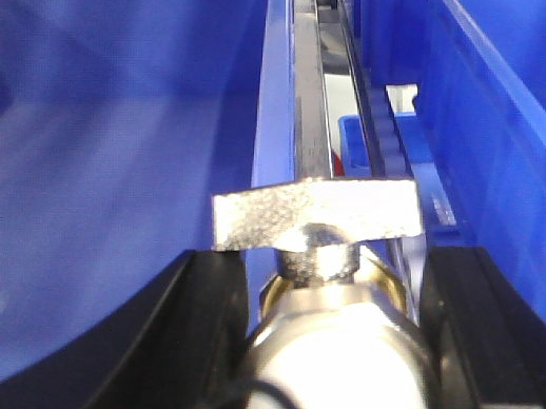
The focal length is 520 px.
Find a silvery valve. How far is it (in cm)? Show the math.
Location: (314, 219)
Edges: (214, 242), (420, 218)
Apparent size = √((420 − 214)² + (242 − 218)²) = 207 px
Real size ≈ 4.4 cm
Distance = focal length × real size ÷ apparent size = 520 × 4.4 ÷ 207 = 11.1 cm
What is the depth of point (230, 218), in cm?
10.8
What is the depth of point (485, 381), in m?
0.071
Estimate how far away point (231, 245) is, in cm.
10.8
